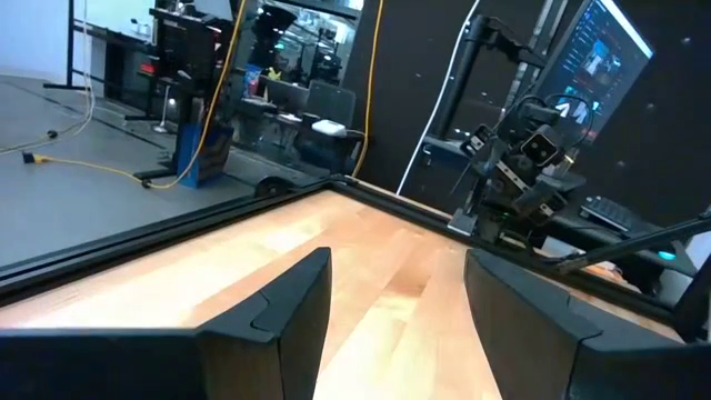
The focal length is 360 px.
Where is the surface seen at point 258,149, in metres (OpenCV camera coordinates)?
(-1.154, -0.626, 4.124)

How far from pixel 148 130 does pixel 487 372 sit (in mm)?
4788

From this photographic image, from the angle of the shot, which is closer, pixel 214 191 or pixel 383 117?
pixel 383 117

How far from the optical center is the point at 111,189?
102.13 inches

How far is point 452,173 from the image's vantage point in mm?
1226

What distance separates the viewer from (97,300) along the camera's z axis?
1.063 ft

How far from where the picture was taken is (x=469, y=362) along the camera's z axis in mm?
386

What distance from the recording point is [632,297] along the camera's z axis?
70.4 centimetres

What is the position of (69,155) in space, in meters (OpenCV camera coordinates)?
(-2.394, -0.406, 2.942)

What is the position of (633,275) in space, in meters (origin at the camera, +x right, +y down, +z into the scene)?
(0.738, 0.190, 0.956)

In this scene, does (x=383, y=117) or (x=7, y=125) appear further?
(x=7, y=125)

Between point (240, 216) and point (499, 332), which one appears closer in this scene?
point (499, 332)

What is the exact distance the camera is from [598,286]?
706mm

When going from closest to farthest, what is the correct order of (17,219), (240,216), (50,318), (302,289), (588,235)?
(302,289)
(50,318)
(240,216)
(588,235)
(17,219)

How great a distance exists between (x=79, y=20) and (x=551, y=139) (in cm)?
583.2

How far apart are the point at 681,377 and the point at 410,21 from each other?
275.4 centimetres

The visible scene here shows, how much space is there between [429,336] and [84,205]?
103.82 inches

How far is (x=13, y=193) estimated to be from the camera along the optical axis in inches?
85.35

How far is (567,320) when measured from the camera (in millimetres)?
63

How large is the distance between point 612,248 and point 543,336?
74.8 cm

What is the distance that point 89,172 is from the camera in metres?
2.75

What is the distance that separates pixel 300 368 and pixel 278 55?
371.9 cm

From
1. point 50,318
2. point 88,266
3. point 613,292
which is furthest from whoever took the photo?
point 613,292
